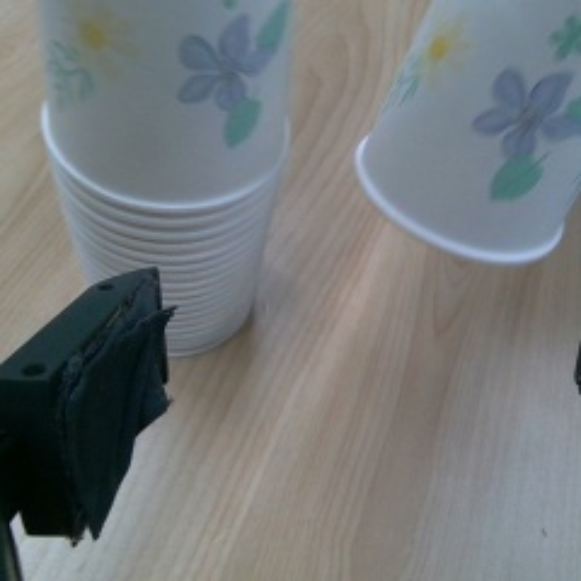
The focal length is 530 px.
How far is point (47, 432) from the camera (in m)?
0.06
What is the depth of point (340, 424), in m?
0.22
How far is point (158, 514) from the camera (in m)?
0.19
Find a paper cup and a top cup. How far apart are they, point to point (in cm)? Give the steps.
Paper cup: pixel (516, 83), depth ≈ 10.8 cm
Top cup: pixel (163, 66), depth ≈ 11.3 cm
Offset across the image ≈ 7.4 cm
Depth offset = 11.3 - 10.8 = 0.5 cm
Total distance = √(offset across the image² + depth offset²) = √(7.4² + 0.5²) = 7.4 cm
